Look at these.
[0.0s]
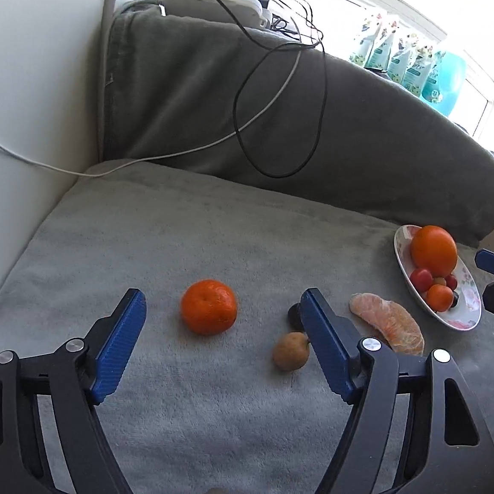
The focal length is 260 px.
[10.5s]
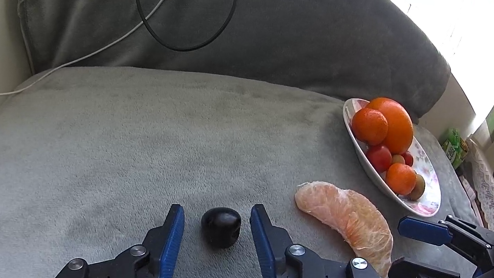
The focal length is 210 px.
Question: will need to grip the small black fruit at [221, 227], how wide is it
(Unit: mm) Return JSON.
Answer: {"estimate_mm": 22}

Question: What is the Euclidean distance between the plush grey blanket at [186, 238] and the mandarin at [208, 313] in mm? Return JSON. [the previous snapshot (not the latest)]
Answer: {"estimate_mm": 95}

